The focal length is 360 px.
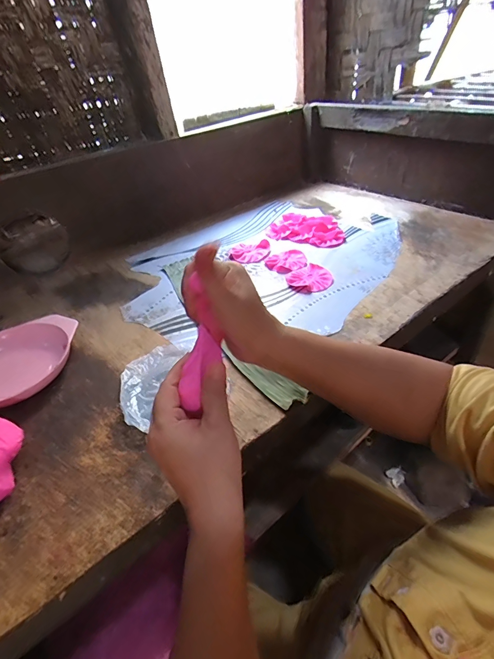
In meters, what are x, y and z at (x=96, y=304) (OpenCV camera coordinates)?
(-0.249, -0.041, 0.590)

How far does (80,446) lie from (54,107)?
2.328 feet

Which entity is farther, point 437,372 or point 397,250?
point 397,250

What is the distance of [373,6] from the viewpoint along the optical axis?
816mm

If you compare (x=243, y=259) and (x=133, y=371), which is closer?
(x=133, y=371)

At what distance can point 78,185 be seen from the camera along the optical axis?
2.219ft

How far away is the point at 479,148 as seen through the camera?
607 millimetres

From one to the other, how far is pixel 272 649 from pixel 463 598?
332 mm

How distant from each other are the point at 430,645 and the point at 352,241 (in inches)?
23.69

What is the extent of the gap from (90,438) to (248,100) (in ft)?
4.290

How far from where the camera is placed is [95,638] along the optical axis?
46.4 cm

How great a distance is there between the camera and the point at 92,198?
27.44 inches

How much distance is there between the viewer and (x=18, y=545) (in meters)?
0.310

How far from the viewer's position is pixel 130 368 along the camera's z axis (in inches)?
18.36

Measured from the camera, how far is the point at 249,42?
1129 millimetres

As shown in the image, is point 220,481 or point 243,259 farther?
point 243,259

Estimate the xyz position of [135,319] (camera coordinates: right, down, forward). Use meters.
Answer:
(-0.174, -0.015, 0.553)

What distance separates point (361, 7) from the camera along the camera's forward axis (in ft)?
2.731

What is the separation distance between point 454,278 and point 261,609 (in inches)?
22.42

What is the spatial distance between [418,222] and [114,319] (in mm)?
615

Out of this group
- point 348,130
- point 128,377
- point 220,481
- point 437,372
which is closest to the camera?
point 220,481

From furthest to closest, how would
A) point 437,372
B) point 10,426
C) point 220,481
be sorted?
1. point 10,426
2. point 437,372
3. point 220,481

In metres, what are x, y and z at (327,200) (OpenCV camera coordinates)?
(0.196, -0.311, 0.861)
